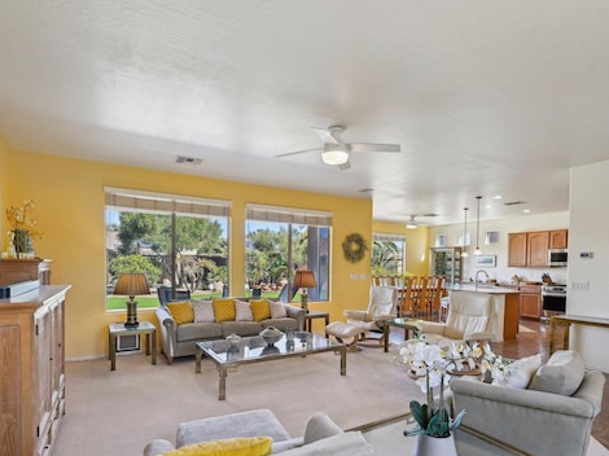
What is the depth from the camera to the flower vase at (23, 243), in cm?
336.3
